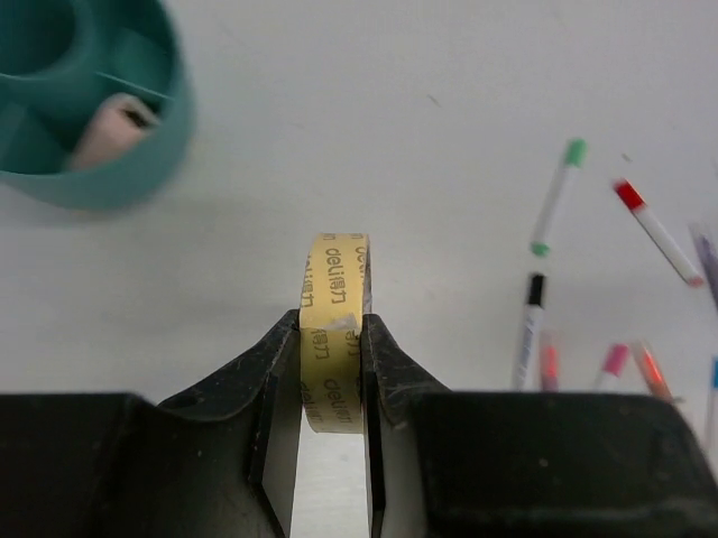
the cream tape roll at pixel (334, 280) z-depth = 14 centimeters.
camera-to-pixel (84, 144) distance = 26 centimeters.
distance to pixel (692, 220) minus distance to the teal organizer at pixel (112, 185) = 16 centimeters.
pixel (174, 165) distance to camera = 31 centimeters.
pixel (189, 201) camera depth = 34 centimeters.
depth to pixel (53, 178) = 24 centimeters.
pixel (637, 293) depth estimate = 41 centimeters.
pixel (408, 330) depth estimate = 36 centimeters.
